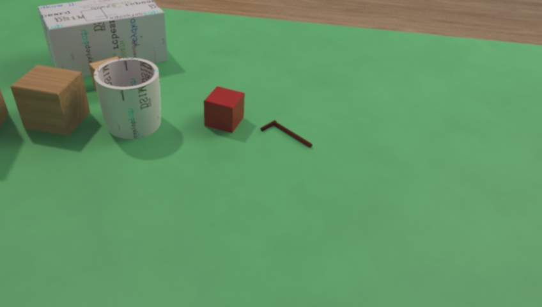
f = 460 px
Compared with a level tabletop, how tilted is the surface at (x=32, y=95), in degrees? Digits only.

90

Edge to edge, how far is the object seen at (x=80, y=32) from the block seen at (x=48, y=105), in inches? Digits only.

1.7

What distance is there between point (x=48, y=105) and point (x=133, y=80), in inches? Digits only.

3.0

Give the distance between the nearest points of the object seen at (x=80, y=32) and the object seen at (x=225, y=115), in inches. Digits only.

4.4

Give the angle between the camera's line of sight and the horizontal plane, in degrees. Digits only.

39

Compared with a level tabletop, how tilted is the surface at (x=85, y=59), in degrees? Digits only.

90

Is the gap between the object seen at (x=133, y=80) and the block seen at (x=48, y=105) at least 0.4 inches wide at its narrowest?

yep

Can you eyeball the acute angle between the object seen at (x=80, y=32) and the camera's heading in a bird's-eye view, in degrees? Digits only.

56

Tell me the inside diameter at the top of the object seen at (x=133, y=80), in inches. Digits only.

1.8

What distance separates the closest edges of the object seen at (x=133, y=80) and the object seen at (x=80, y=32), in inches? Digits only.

2.8

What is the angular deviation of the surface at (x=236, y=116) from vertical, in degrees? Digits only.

0

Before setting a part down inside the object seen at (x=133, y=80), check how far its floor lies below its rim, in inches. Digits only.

1.8

